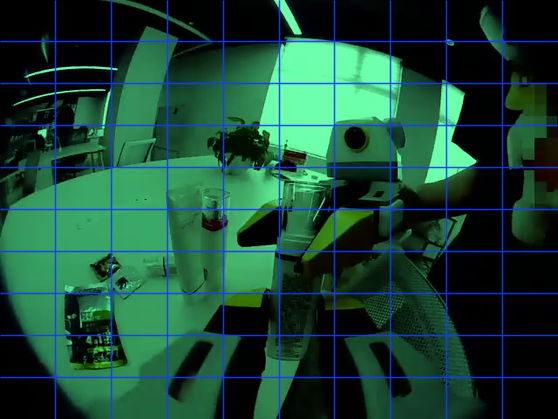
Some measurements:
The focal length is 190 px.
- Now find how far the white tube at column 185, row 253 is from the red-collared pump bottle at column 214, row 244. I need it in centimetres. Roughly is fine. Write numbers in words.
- Six centimetres.
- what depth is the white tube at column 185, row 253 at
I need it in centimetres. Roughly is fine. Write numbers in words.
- Twenty centimetres.
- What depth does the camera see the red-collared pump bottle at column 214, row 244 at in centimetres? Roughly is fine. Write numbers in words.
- Twenty-five centimetres.
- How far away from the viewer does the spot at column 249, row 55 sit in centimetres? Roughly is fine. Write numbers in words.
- Two hundred fourteen centimetres.
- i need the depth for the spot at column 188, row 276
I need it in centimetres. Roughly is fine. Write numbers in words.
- Twenty-one centimetres.
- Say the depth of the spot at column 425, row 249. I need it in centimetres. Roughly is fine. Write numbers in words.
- Two hundred nine centimetres.
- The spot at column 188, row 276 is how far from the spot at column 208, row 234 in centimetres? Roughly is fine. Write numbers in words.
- Seven centimetres.
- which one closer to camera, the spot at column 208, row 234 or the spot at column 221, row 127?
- The spot at column 208, row 234.
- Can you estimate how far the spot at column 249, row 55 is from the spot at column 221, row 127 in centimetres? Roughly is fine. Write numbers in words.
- One hundred thirty-two centimetres.
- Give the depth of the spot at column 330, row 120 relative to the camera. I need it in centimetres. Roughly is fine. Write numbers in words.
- Two hundred twenty centimetres.
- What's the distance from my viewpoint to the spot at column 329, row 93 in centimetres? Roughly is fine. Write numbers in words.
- Two hundred nine centimetres.
